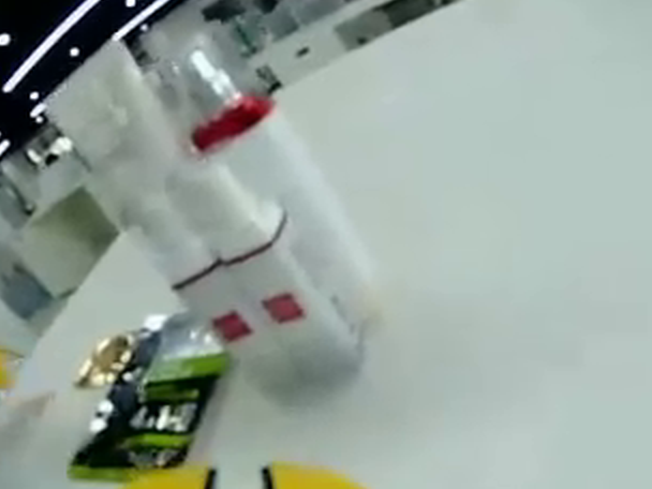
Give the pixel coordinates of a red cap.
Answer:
(224, 123)

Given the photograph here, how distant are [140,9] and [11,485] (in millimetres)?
5774

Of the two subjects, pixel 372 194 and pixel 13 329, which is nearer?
pixel 372 194

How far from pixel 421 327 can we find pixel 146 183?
14.8 centimetres

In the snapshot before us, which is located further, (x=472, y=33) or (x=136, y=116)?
(x=472, y=33)

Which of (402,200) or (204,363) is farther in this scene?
(402,200)

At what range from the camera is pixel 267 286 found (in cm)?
18.3

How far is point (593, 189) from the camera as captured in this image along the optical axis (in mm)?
226

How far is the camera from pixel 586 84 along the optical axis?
320mm

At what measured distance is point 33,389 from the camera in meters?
0.39

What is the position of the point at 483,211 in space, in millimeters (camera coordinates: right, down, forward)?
(98, -21, 265)

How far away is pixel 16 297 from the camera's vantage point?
3.22 metres

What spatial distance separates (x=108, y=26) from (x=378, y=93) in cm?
545.6

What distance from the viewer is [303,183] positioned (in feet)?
0.64

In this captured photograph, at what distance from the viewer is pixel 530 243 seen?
22.2 centimetres

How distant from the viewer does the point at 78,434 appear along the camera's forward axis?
279 millimetres

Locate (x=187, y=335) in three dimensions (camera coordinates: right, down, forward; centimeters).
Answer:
(-10.0, 6.7, 31.3)

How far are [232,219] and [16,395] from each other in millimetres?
427
